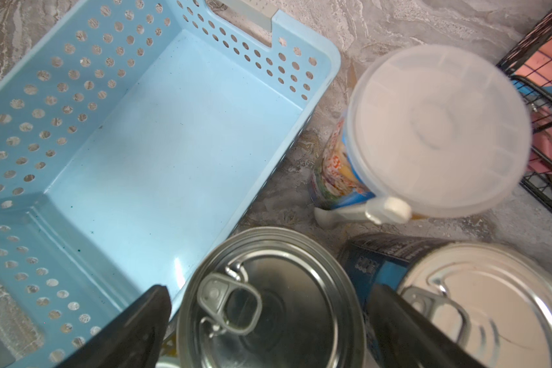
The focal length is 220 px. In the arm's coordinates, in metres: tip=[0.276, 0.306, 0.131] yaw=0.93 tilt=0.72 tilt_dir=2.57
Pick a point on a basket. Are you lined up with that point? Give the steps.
Basket: pixel (135, 130)
Spot straight below the gripper: (276, 291)
Gap right in the image ≈ -0.164 m
Gap up in the image ≈ 0.127 m
Image right, in the arm's axes = (cos(yaw), sin(yaw)) = (cos(0.93), sin(0.93)) = (0.598, 0.802)
Image up, in the arm's axes = (-sin(yaw), cos(yaw)) = (-0.802, 0.598)
Move = gap right × image right + gap up × image up = -0.164 × (0.598, 0.802) + 0.127 × (-0.802, 0.598) = (-0.200, -0.056) m
New position = tip + move = (0.276, 0.306) + (-0.200, -0.056) = (0.076, 0.250) m
Distance to move = √((-0.200)² + (-0.056)²) = 0.208 m
Lined up (within 0.02 m)? 0.208 ≥ 0.02, so no
